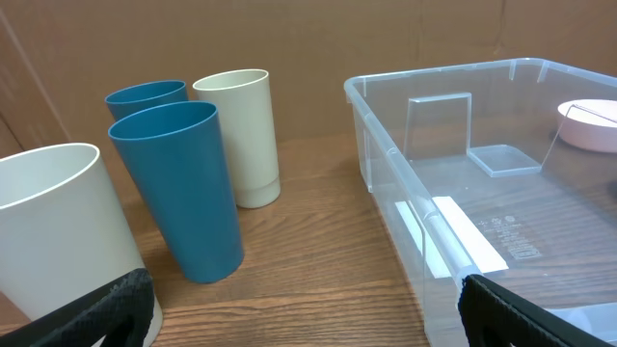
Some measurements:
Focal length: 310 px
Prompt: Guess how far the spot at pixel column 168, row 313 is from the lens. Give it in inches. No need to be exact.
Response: About 12 in from the camera.

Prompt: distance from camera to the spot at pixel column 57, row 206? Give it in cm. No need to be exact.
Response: Approximately 18 cm.

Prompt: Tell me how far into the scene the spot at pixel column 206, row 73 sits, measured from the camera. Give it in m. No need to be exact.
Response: Roughly 0.55 m.

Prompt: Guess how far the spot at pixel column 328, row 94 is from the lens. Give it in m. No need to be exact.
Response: 0.59 m from the camera.

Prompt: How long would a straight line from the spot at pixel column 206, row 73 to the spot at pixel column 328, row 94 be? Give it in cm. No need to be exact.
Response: Just about 22 cm.

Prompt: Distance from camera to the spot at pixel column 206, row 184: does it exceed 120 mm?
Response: yep

